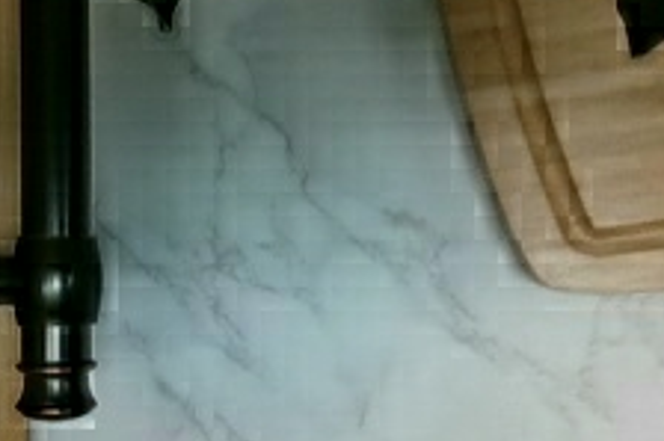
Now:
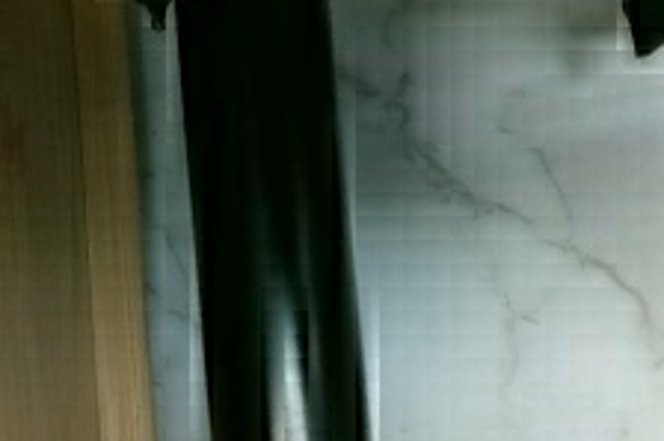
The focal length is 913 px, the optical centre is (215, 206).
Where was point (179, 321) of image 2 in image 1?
hidden
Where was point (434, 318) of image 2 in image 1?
[183, 143]
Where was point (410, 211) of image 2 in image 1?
[176, 84]
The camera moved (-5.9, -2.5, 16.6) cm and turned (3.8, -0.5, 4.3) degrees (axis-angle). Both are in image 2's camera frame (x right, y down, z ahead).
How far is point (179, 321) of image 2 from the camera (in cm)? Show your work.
Match in image 1: hidden, so can't triangulate
Depth ≈ 21.4 cm
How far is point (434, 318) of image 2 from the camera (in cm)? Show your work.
Match in image 1: (183, 143)
Lens distortion: small
Without the rotation = (183, 143) rotated by (-3.8, 0.5, -4.3) degrees = (189, 206)
Shift in x = 189 − 434 = -245 px
Pixels from centre = 189 − 215 = -26 px
Depth = (focal length × move right − pixels from centre × move ahead) ÷ shift = (913 × (-5.9) − (-26) × 16.6) ÷ (-245) = (-5386.7 − (-431.6)) ÷ (-245) = -4955.1 ÷ (-245) = 20.2 cm
